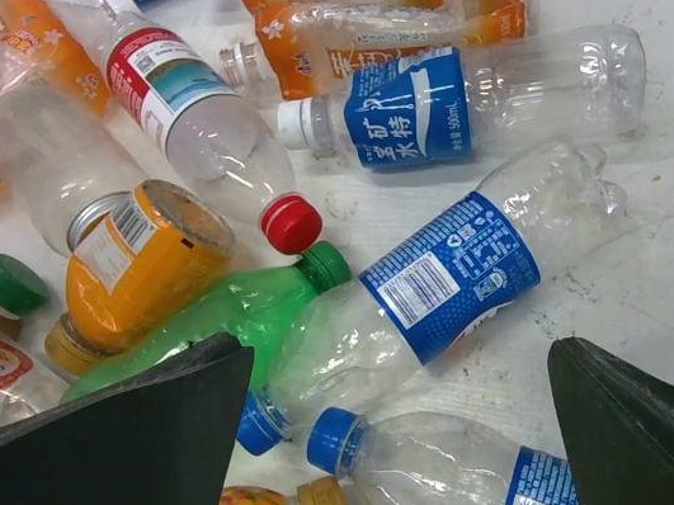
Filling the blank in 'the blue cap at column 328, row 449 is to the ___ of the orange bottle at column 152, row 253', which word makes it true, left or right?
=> Right.
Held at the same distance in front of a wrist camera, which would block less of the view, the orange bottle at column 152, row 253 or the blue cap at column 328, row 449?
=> The blue cap.
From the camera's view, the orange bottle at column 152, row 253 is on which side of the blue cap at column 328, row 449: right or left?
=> Left.
